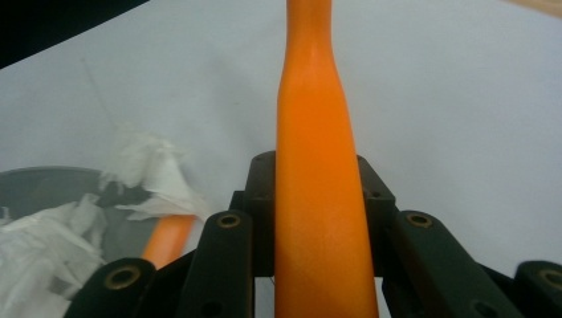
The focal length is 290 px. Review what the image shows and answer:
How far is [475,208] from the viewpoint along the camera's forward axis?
0.465ft

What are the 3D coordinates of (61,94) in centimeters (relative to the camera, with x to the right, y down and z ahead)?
(-17.8, -5.3, 23.2)

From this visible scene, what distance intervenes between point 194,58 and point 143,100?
5.3cm

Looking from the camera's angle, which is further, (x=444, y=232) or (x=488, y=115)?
(x=488, y=115)

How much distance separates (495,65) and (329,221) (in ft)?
0.631

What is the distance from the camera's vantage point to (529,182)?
0.479 ft

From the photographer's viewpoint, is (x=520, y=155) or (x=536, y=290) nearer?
(x=536, y=290)

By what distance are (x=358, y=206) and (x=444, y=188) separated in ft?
0.318

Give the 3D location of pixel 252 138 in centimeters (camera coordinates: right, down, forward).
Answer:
(-1.7, -1.4, 18.4)

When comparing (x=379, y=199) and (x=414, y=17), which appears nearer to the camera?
(x=379, y=199)

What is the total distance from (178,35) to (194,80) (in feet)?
0.213

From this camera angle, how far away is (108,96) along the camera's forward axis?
0.224 metres

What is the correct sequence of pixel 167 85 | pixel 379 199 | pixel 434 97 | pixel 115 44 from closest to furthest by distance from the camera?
pixel 379 199, pixel 434 97, pixel 167 85, pixel 115 44

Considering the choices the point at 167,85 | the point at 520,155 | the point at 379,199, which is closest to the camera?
the point at 379,199

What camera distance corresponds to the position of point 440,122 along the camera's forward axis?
172 mm

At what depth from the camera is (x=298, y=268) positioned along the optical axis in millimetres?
68

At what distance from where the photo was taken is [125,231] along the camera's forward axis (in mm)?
162

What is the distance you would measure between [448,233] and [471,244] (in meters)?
0.085

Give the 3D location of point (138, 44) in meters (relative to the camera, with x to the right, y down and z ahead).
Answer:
(-0.126, -0.103, 0.254)

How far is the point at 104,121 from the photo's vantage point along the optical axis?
0.210 meters

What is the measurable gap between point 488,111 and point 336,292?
0.166 metres

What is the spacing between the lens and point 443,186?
0.150m

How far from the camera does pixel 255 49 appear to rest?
23.0 cm
